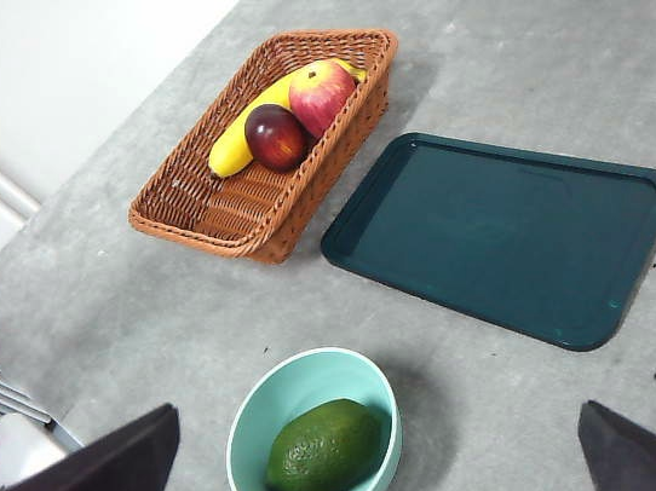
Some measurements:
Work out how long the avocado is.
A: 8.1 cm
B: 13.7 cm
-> A
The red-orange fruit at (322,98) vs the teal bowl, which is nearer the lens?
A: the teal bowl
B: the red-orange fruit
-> A
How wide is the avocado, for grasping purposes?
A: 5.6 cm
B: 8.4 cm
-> A
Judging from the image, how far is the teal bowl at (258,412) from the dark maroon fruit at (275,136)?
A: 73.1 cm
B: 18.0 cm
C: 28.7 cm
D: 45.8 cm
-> C
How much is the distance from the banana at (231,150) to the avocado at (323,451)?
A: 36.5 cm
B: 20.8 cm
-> A
